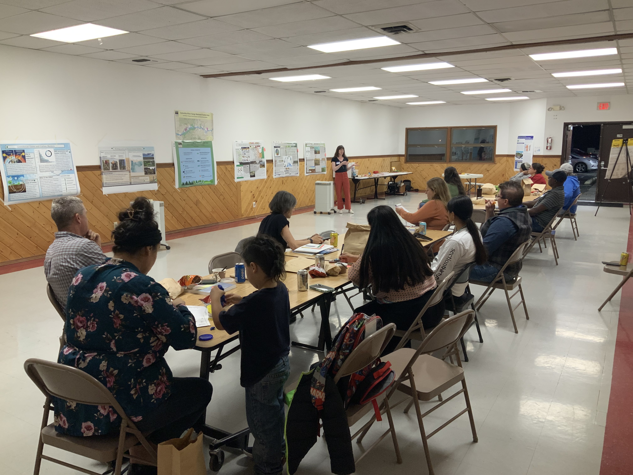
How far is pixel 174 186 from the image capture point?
28.6 ft

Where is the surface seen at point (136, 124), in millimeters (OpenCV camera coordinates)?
(-3042, -1916, 7934)

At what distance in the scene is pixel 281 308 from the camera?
2180 millimetres

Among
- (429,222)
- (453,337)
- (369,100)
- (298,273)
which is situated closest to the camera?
(453,337)

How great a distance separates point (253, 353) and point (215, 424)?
3.16 ft

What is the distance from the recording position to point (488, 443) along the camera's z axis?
2.65m

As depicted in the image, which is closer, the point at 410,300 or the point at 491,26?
the point at 410,300

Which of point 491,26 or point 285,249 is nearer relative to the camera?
point 285,249

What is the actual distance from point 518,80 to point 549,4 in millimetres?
5645

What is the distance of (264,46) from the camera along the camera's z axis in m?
6.28

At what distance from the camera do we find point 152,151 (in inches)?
324

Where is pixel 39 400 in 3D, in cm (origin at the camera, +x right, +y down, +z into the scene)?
(-185, 109, 314)

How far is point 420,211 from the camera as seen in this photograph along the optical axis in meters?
5.11

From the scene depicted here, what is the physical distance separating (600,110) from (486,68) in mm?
6494

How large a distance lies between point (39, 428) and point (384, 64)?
6.82m

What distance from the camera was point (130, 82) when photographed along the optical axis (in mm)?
7734

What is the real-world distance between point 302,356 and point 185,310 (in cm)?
184

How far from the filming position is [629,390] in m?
3.24

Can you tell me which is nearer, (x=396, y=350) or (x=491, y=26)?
(x=396, y=350)

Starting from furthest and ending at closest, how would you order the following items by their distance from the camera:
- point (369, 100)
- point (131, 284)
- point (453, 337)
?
1. point (369, 100)
2. point (453, 337)
3. point (131, 284)

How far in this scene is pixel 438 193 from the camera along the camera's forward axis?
5.04 metres

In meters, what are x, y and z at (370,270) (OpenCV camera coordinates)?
(0.35, 0.21, 3.02)

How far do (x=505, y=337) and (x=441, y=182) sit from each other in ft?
5.75
